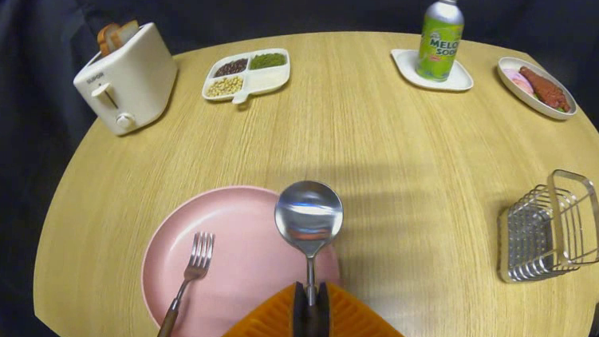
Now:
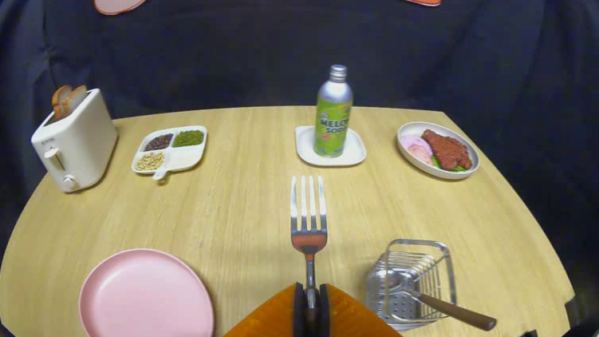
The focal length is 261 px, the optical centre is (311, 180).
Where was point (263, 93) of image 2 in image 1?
[342, 19]
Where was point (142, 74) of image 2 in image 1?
[198, 9]
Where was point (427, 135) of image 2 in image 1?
[524, 72]
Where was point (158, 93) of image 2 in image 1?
[219, 26]
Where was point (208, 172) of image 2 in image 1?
[299, 93]
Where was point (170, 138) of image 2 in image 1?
[244, 62]
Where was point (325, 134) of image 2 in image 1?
[435, 55]
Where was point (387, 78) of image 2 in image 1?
[471, 12]
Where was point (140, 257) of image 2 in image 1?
[228, 198]
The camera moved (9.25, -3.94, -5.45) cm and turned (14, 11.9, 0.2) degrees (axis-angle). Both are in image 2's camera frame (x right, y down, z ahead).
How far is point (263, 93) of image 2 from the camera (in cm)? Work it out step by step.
Same point in image 1: (342, 19)
Lens distortion: too large to triangulate
Depth by eye ≈ 73.2 cm
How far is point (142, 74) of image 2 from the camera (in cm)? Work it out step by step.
Same point in image 1: (198, 9)
Lens distortion: too large to triangulate
Depth by eye ≈ 64.5 cm
